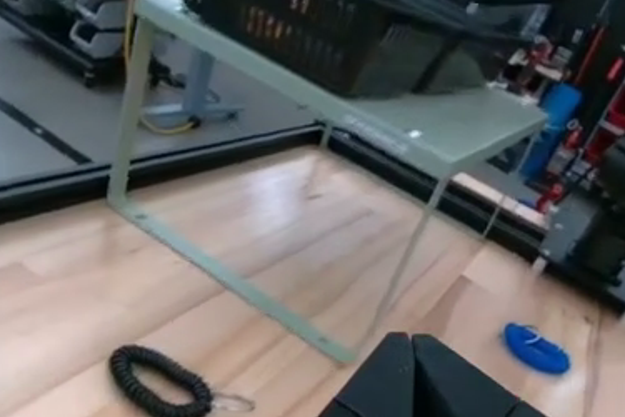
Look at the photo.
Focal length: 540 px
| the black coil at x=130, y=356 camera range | 29 cm. |
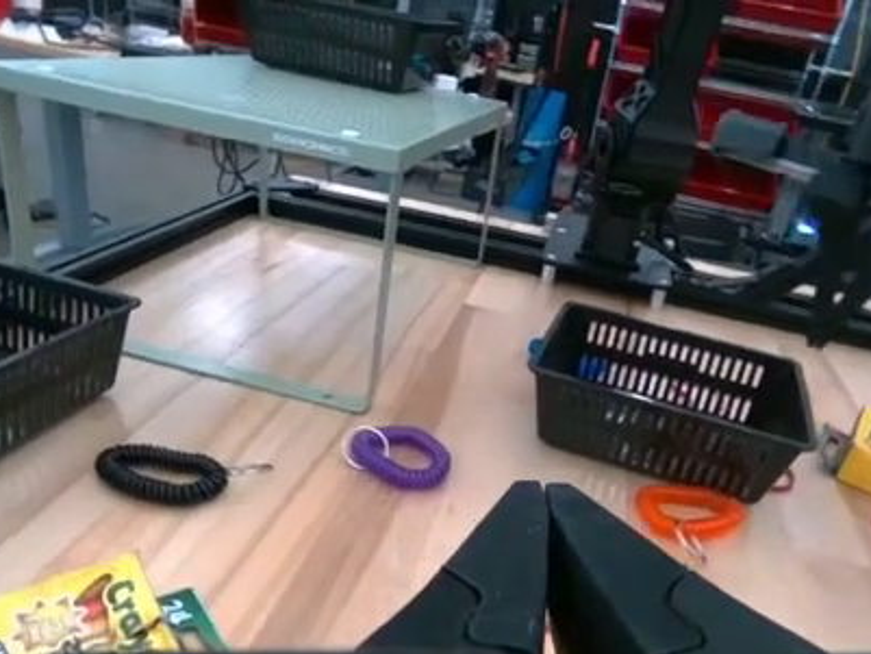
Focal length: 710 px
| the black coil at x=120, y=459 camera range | 33 cm. |
